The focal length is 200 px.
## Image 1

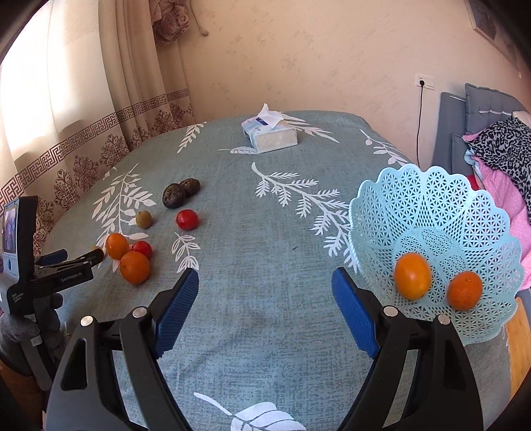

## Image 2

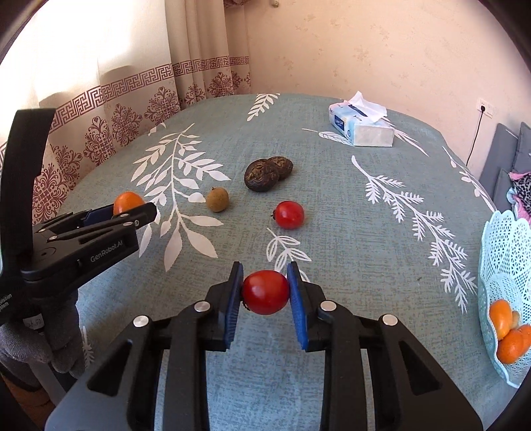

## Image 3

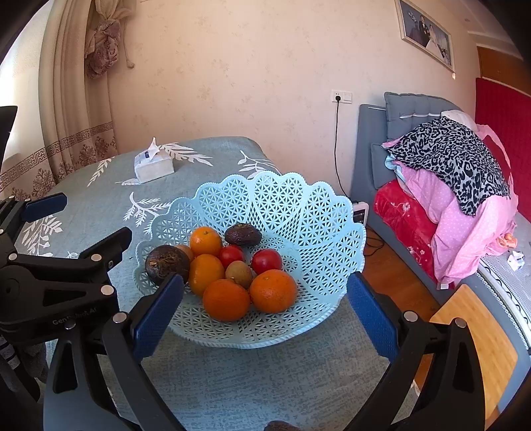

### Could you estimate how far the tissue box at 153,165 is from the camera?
~0.415m

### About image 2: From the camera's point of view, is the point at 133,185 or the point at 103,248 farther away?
the point at 133,185

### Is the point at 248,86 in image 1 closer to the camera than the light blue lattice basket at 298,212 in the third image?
no

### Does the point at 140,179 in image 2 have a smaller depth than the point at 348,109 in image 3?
yes

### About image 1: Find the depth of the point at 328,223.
~0.240m

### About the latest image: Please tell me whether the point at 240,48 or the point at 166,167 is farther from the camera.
the point at 240,48

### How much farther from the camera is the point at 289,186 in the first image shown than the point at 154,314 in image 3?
0.235m

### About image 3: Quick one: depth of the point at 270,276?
~0.159m

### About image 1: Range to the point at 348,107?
~1.036m

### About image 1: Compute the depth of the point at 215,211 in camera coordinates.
~0.289m

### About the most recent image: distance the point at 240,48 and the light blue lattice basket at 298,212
~1.228m

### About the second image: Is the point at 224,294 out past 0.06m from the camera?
yes

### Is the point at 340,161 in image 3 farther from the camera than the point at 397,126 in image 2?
yes

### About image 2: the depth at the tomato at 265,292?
~0.099m

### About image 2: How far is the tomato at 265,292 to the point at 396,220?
~0.188m

